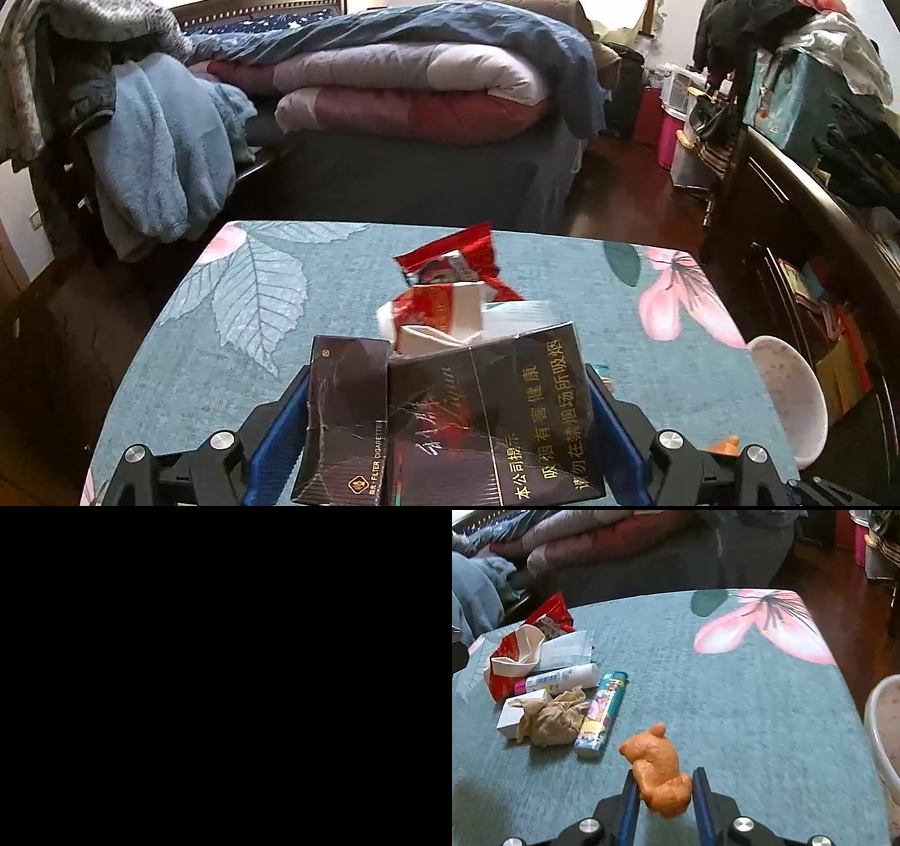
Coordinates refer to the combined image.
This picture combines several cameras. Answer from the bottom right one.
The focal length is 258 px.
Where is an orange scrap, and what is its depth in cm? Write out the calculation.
Location: (660, 772)
Edges: (637, 784), (679, 763)
Apparent span = sqrt((679 - 637)^2 + (784 - 763)^2) = 47 px
Physical span ≈ 2.2 cm
Distance from the camera = focal length * physical span / apparent span = 258 * 2.2 / 47 = 12.1 cm
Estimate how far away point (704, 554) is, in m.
0.486
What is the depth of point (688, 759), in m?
0.166
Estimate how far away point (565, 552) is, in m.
0.552
